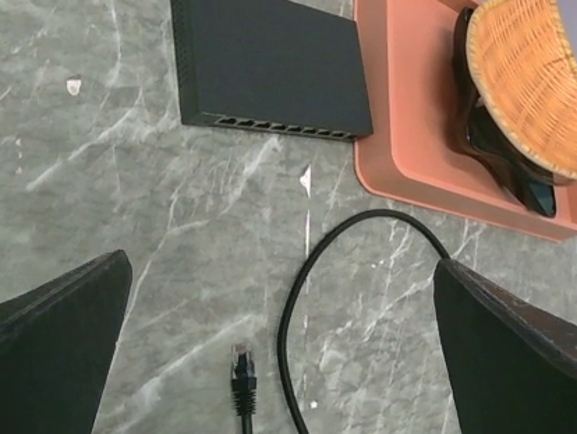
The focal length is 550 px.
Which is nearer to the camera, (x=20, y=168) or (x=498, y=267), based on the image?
(x=20, y=168)

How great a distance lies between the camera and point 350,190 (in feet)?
1.454

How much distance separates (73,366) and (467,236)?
0.470 meters

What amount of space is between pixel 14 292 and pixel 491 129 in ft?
1.284

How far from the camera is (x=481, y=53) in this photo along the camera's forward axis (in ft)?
1.635

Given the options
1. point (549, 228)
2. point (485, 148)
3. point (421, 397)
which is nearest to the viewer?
point (421, 397)

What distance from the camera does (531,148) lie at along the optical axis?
0.470 metres

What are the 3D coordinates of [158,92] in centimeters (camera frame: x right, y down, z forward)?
(-8.4, -8.0, 35.3)

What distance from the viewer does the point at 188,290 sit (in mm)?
339

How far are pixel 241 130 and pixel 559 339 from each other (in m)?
0.320

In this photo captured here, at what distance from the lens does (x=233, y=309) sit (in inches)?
14.00

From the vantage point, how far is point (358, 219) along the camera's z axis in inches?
17.27

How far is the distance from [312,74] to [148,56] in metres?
0.123

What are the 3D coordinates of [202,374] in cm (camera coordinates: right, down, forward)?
(-5.2, 9.5, 33.4)

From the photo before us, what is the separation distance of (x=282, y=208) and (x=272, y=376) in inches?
4.57

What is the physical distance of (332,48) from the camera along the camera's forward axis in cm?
42.8

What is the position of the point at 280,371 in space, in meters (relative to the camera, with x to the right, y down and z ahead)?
(-0.005, 0.103, 0.366)

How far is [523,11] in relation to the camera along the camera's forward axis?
547 millimetres

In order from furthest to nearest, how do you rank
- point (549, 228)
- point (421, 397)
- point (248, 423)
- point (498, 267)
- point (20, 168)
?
1. point (549, 228)
2. point (498, 267)
3. point (421, 397)
4. point (248, 423)
5. point (20, 168)

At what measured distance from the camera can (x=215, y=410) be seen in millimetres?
334

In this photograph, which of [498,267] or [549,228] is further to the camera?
[549,228]

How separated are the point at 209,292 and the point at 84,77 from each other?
0.495 feet

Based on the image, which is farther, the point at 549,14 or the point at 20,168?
the point at 549,14
